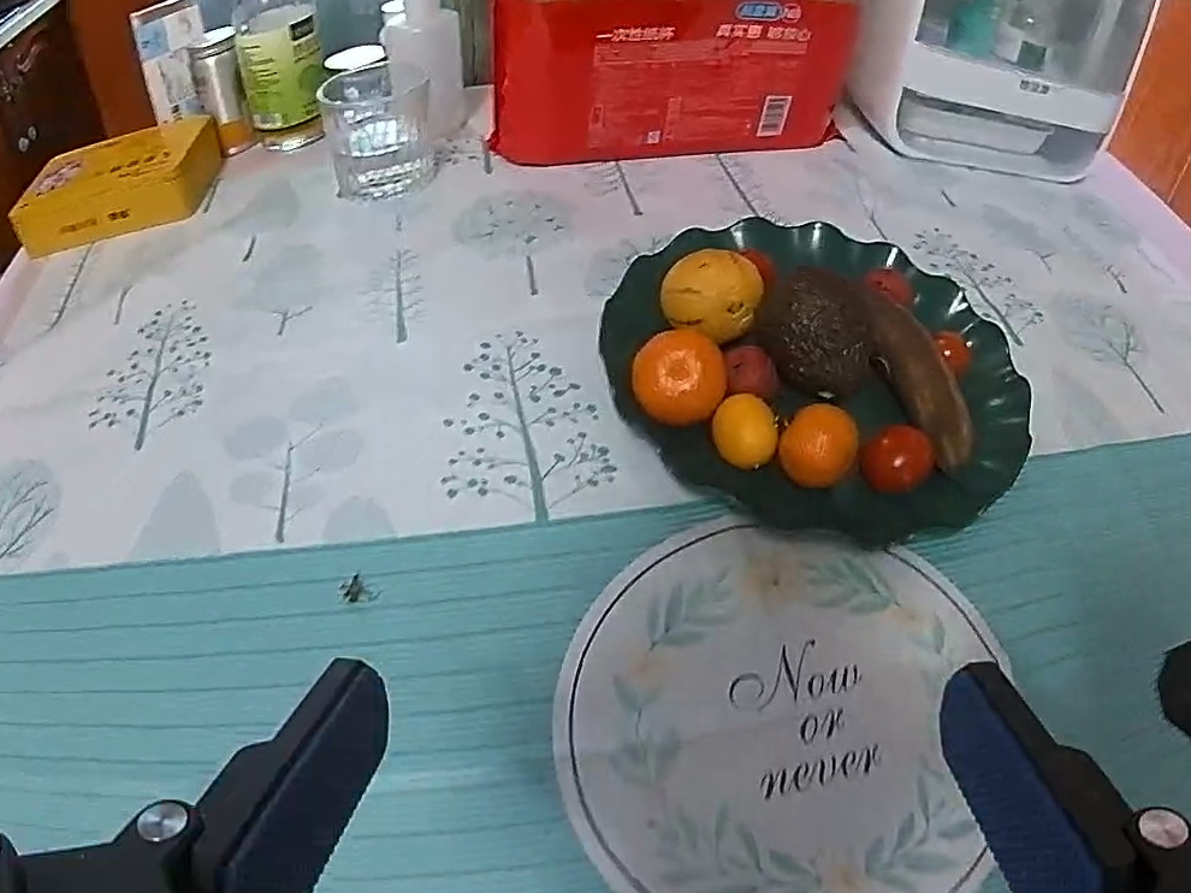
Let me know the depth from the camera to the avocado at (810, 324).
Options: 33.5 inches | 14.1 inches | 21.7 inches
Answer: 14.1 inches
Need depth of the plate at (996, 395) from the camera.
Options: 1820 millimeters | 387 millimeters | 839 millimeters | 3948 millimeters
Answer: 387 millimeters
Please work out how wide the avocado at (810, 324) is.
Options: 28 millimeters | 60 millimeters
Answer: 60 millimeters
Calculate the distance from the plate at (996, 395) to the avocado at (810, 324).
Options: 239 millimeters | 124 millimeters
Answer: 124 millimeters
